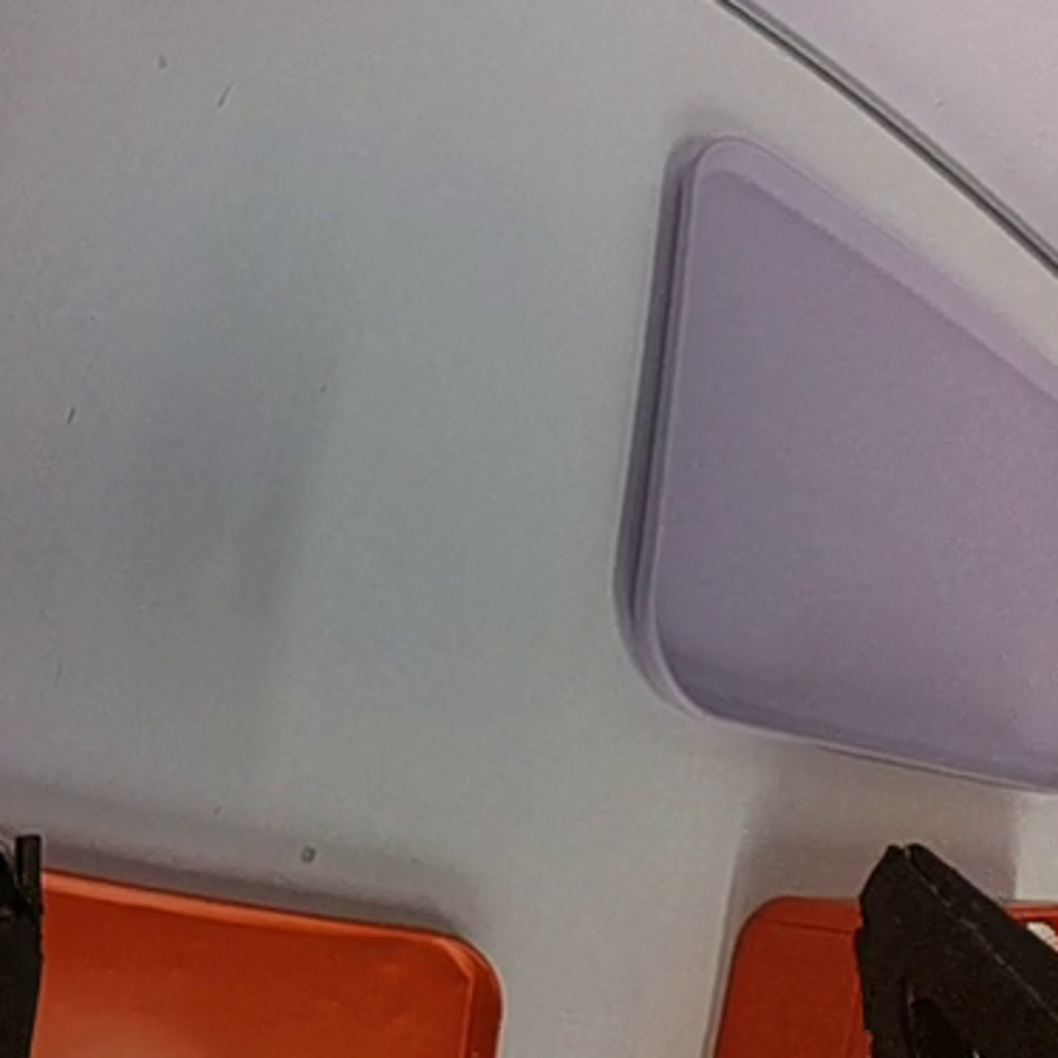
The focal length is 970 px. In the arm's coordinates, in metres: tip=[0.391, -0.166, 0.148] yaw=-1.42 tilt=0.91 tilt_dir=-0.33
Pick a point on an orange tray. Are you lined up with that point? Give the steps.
Orange tray: pixel (185, 1008)
Spot straight below the gripper: (148, 817)
Error right in the picture: about 0.009 m
Error up in the picture: about -0.048 m
Picture right, in the arm's axes = (cos(yaw), sin(yaw)) = (cos(-1.42), sin(-1.42)) = (0.150, -0.989)
Picture up, in the arm's axes = (-sin(yaw), cos(yaw)) = (0.989, 0.150)
Move = error right * picture right + error up * picture up = 0.009 * (0.150, -0.989) + (-0.048) * (0.989, 0.150) = (-0.046, -0.016) m
Target = tip + move = (0.391, -0.166) + (-0.046, -0.016) = (0.345, -0.182) m
Length of the move = sqrt((-0.046)^2 + (-0.016)^2) = 0.049 m
Lined up (within 0.02 m)? 0.049 >= 0.02, so no
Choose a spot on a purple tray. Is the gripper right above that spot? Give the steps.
Purple tray: pixel (869, 544)
Spot straight below the gripper: (148, 817)
Error right in the picture: about 0.258 m
Error up in the picture: about 0.090 m
Picture right, in the arm's axes = (cos(yaw), sin(yaw)) = (cos(-1.42), sin(-1.42)) = (0.150, -0.989)
Picture up, in the arm's axes = (-sin(yaw), cos(yaw)) = (0.989, 0.150)
Move = error right * picture right + error up * picture up = 0.258 * (0.150, -0.989) + 0.090 * (0.989, 0.150) = (0.128, -0.242) m
Target = tip + move = (0.391, -0.166) + (0.128, -0.242) = (0.519, -0.408) m
Length of the move = sqrt(0.128^2 + (-0.242)^2) = 0.274 m
Lined up (within 0.02 m)? 0.274 >= 0.02, so no
